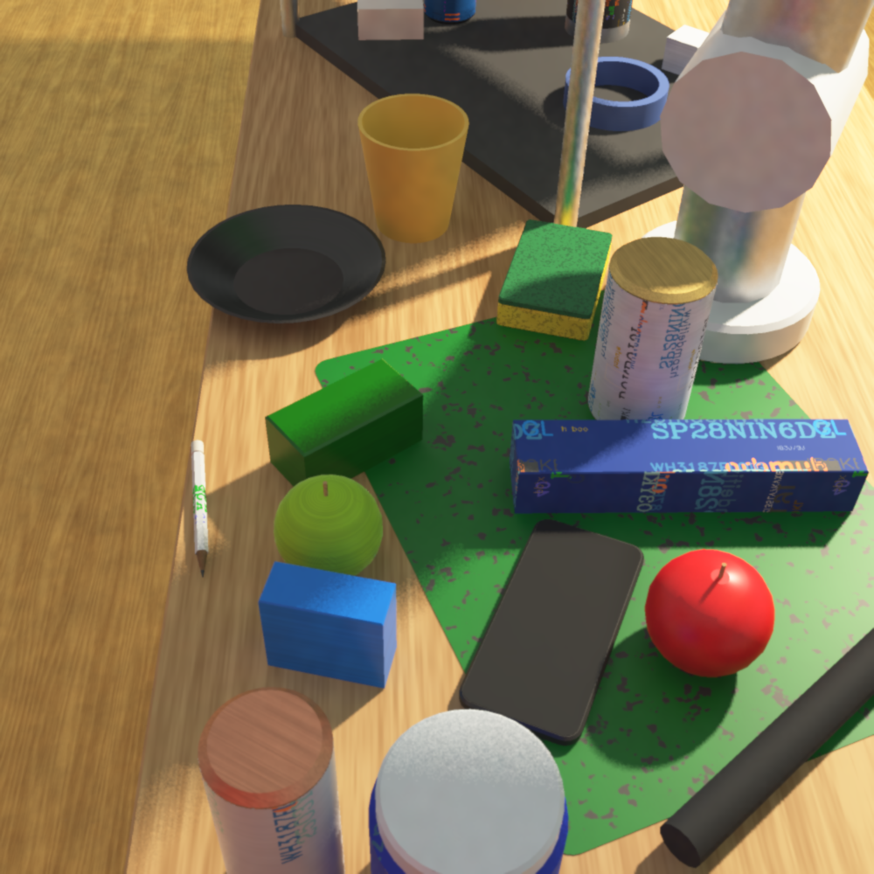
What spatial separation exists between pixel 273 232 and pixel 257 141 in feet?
0.52

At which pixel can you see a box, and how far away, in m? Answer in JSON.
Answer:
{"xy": [329, 624], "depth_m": 0.582}

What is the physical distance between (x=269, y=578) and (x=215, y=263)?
0.35 meters

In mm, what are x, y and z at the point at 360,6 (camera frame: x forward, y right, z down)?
(1103, -75, -420)

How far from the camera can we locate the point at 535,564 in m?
0.67

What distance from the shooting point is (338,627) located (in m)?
0.58

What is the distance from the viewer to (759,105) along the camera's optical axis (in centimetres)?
67.8

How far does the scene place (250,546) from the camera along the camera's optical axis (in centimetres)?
68.3

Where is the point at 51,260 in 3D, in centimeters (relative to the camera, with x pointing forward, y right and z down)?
(211.2, -72.1, -33.1)

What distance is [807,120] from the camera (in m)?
0.67

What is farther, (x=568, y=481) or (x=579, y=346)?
(x=579, y=346)

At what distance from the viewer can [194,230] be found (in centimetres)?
218.8

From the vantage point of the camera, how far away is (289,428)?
69.2cm

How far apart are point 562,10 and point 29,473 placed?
1061mm

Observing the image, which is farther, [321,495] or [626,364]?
[626,364]

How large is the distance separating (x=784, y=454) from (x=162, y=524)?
115.5 centimetres

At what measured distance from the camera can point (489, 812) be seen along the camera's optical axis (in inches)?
18.05

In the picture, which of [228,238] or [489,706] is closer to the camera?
[489,706]

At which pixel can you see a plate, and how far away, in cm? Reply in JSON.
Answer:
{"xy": [286, 263], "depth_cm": 87.7}
